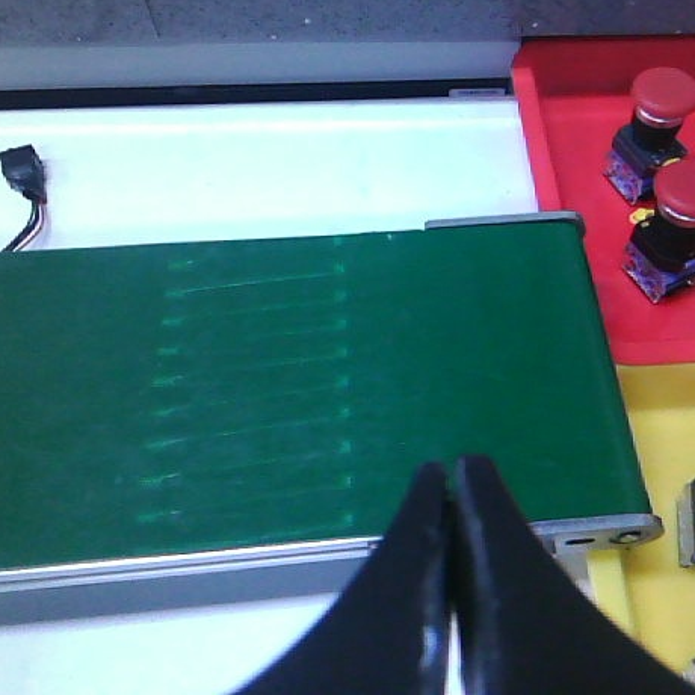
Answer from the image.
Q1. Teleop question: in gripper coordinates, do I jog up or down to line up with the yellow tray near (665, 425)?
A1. Down

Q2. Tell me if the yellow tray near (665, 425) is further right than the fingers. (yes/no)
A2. Yes

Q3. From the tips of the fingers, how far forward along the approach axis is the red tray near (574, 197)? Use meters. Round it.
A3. 0.37 meters

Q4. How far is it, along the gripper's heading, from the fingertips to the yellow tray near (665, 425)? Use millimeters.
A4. 240 millimeters

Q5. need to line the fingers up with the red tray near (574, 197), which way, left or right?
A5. Right

